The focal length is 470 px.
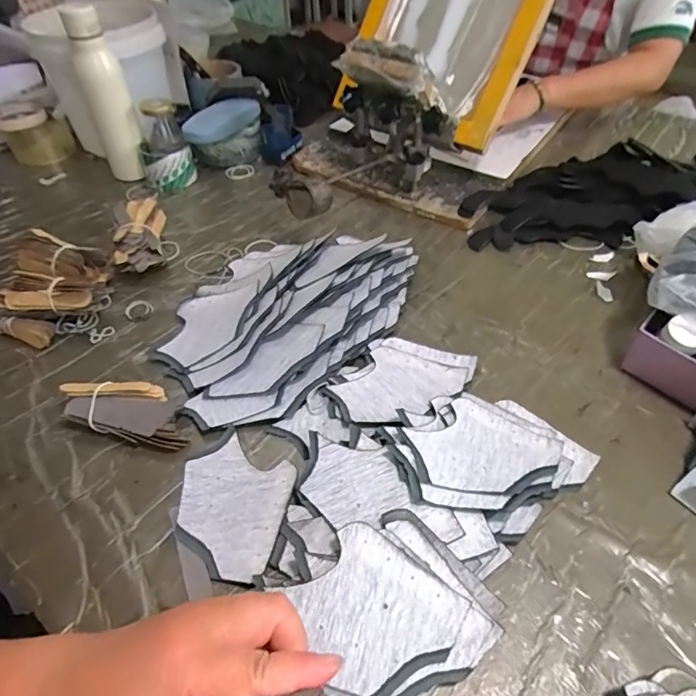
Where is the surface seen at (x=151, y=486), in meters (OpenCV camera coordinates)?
(-0.176, 0.124, 0.424)

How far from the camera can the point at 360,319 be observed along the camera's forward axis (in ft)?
1.753

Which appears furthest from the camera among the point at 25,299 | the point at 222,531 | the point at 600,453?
the point at 25,299

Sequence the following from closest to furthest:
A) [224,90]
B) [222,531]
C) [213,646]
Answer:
[213,646], [222,531], [224,90]

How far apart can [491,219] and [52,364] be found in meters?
0.601

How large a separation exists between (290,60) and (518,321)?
31.52 inches

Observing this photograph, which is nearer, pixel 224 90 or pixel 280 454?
pixel 280 454

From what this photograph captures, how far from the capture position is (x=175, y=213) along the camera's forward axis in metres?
0.734

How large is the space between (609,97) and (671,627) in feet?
2.707

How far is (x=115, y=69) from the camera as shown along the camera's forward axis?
0.669 m

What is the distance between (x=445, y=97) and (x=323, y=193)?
298 mm

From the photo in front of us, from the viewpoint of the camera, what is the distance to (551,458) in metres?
0.416

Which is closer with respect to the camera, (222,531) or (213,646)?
(213,646)

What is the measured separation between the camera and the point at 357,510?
0.384m

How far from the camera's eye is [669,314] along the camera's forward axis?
460mm

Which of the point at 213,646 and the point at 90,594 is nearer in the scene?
the point at 213,646

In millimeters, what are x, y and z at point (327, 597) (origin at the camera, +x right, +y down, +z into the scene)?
(-15, 179, 339)

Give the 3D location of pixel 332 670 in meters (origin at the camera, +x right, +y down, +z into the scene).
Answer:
(-0.008, 0.162, 0.237)

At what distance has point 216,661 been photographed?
224mm

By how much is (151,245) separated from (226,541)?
1.310ft

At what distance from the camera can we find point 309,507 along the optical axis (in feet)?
1.299

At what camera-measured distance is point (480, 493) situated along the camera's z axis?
0.385 m
